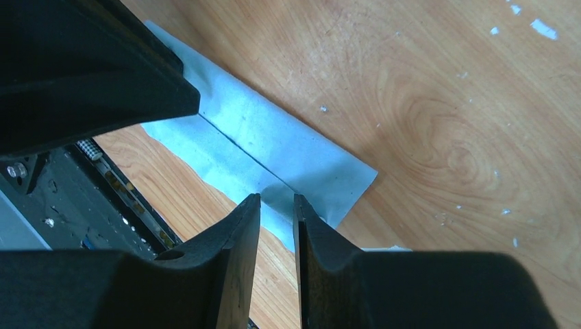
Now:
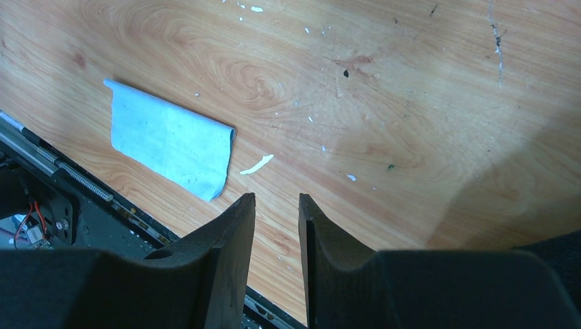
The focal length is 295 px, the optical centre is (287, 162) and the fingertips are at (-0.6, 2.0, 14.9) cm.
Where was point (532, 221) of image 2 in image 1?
out of view
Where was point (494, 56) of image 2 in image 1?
out of view
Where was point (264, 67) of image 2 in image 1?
[484, 134]
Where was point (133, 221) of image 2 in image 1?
[126, 197]
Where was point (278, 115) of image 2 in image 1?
[460, 211]
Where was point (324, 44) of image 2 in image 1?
out of view
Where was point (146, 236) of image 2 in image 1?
[141, 226]
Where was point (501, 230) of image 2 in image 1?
out of view
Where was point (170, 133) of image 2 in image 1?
[246, 140]
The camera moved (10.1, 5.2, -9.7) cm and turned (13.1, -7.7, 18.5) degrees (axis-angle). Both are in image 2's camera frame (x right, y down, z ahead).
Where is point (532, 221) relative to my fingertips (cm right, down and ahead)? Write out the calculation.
Match in image 1: out of view, so can't triangulate
Depth ≈ 15.6 cm
Right of the camera ≈ 13.1 cm
Down from the camera ≈ 3.2 cm
Offset = (right, down, depth) - fingertips = (13.1, 3.2, 15.6) - (-0.6, 2.0, 14.9) = (13.7, 1.2, 0.7) cm
If I closed now, would that point be between the fingertips? no
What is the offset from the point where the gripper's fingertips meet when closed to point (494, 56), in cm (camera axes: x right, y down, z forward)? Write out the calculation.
Match in image 1: out of view, so can't triangulate
Depth ≈ 14.5 cm
Right of the camera ≈ 10.3 cm
Down from the camera ≈ -5.3 cm
Offset = (right, down, depth) - fingertips = (10.3, -5.3, 14.5) - (-0.6, 2.0, 14.9) = (10.9, -7.3, -0.4) cm
If I closed now, would that point be between the fingertips? no
